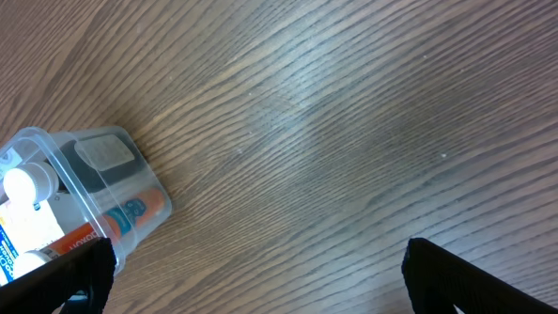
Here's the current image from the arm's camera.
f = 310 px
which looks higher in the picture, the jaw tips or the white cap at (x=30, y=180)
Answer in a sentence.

In the picture, the white cap at (x=30, y=180) appears higher than the jaw tips.

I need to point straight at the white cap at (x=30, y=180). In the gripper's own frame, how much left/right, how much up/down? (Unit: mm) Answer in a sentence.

Move 159 mm to the left and 41 mm down.

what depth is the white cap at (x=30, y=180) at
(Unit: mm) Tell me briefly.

Somewhere near 213 mm.

